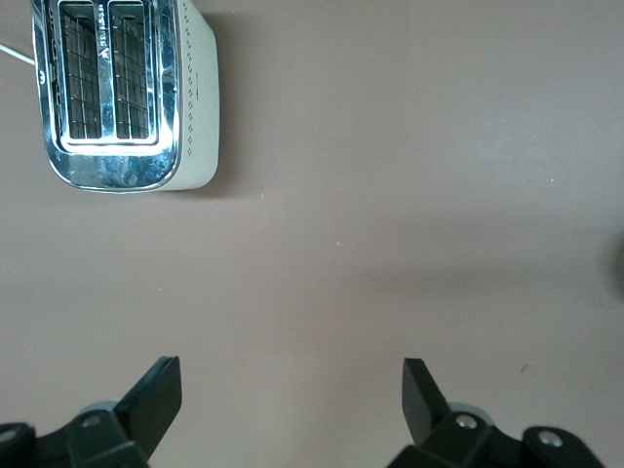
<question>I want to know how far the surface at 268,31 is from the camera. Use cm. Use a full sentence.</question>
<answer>The depth of the surface at 268,31 is 55.8 cm.</answer>
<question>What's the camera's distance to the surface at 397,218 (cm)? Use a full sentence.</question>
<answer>The camera is separated from the surface at 397,218 by 59.3 cm.</answer>
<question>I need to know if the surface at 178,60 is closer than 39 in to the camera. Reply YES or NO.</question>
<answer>YES</answer>
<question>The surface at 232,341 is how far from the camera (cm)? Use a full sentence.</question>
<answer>From the viewpoint of this photo, the surface at 232,341 is 62.8 cm away.</answer>
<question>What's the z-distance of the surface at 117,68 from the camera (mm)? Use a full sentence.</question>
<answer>From the viewpoint of this photo, the surface at 117,68 is 418 mm away.</answer>
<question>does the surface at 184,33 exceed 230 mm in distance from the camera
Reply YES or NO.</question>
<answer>YES</answer>
